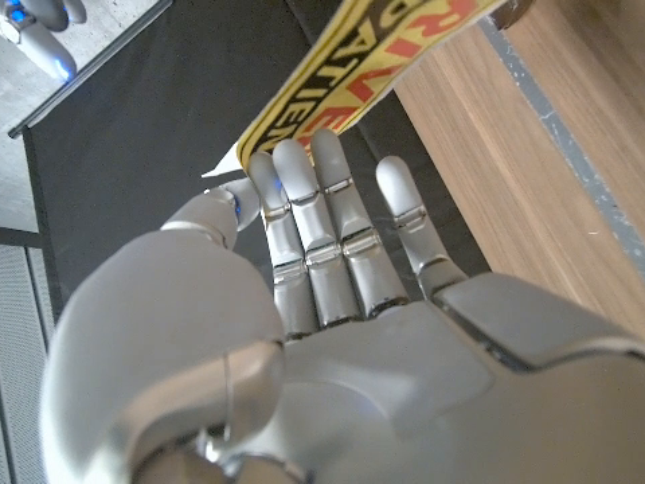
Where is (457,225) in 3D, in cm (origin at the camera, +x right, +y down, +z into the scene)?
(21.7, -2.4, 50.9)

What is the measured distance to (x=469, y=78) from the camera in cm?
33.8

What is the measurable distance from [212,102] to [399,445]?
0.721 m

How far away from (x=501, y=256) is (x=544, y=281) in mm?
77

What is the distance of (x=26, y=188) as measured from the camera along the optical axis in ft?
3.519

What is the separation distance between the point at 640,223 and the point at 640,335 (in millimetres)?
103

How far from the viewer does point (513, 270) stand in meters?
0.427

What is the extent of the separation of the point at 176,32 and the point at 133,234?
45.9cm

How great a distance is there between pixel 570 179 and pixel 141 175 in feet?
2.407

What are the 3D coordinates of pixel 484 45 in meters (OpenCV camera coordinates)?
(0.149, -0.168, 0.297)

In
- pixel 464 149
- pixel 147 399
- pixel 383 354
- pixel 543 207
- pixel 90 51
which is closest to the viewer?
pixel 147 399

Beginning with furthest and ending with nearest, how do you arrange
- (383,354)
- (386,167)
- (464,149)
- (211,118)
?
(211,118) > (464,149) > (386,167) > (383,354)

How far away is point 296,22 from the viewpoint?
0.640m

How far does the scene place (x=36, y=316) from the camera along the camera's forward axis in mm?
1115

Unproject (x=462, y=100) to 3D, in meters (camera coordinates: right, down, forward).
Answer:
(0.161, -0.151, 0.367)

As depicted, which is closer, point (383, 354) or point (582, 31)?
point (383, 354)

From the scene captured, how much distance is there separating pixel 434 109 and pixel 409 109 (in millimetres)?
94

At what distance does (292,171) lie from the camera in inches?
5.19

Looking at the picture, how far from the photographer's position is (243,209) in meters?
0.122

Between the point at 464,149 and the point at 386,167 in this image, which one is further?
the point at 464,149

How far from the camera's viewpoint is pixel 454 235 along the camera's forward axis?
0.507 meters

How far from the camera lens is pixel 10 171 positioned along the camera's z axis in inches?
38.46

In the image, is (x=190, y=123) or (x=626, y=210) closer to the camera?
(x=626, y=210)
